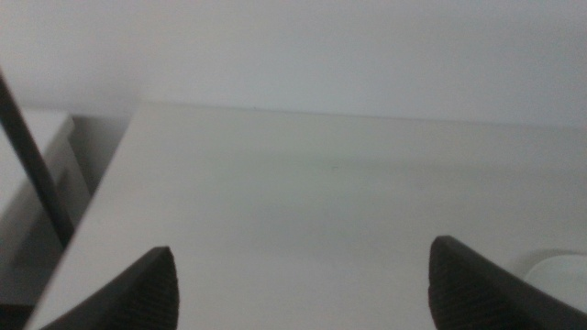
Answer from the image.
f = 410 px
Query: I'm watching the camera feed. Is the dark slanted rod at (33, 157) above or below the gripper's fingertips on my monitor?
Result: Above.
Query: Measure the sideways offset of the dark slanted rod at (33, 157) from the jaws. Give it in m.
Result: 0.249 m left.
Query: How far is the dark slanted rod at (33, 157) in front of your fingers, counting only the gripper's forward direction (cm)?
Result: 27.3 cm.
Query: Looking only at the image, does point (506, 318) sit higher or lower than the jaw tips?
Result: Lower.
